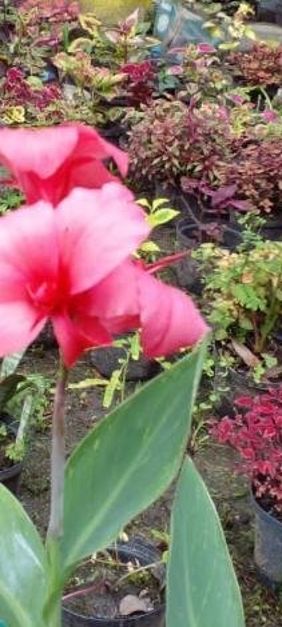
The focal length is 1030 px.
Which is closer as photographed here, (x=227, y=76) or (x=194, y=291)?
(x=194, y=291)

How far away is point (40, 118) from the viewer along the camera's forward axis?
12.6 ft

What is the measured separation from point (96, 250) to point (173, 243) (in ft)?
10.9

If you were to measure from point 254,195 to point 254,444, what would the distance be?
143 cm

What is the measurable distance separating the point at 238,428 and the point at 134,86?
2069 millimetres

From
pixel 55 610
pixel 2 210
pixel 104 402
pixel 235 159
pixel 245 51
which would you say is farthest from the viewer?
pixel 245 51

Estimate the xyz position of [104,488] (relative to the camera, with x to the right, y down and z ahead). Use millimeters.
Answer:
(-38, 182, 1077)

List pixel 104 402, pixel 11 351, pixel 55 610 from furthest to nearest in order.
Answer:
1. pixel 104 402
2. pixel 55 610
3. pixel 11 351

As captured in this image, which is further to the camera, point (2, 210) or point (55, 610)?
point (2, 210)

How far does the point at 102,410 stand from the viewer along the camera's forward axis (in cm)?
310

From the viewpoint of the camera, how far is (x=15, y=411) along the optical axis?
8.65 ft

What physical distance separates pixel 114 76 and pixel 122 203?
12.5ft

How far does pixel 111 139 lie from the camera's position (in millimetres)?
4764

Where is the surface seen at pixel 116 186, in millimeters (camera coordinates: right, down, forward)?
(-20, -107, 854)

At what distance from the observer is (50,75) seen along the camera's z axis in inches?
189

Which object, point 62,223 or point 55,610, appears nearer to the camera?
point 62,223

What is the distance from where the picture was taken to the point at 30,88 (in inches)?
162

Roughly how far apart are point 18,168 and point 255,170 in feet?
9.50

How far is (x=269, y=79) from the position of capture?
16.1ft

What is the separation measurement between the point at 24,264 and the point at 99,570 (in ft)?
4.91

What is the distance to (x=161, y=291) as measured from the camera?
819mm

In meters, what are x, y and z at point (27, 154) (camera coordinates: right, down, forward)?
(-0.09, -0.13, 0.84)

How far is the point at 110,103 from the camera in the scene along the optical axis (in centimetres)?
465
